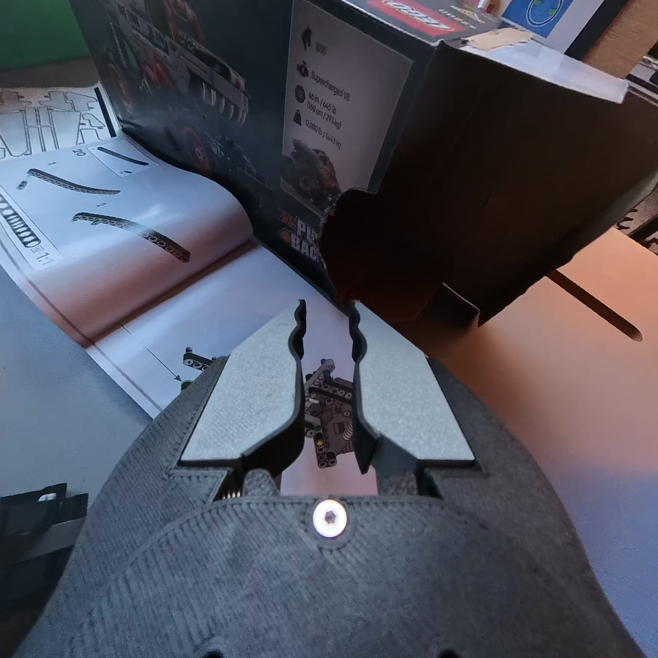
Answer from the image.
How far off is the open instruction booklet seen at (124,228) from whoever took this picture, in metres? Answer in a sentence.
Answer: Looking through the camera, the open instruction booklet seen at (124,228) is about 0.165 metres away.
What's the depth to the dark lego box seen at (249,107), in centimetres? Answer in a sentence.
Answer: The dark lego box seen at (249,107) appears at a camera distance of 14.5 centimetres.
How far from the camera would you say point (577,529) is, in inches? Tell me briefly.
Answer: Point (577,529) has a depth from the camera of 6.4 inches.
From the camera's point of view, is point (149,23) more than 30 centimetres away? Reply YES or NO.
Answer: NO
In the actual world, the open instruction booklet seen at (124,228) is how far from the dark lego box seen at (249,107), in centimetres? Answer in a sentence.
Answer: distance from the open instruction booklet seen at (124,228) to the dark lego box seen at (249,107) is roughly 10.0 centimetres
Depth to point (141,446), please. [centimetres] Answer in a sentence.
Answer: Seen from the camera, point (141,446) lies at a depth of 6.6 centimetres.
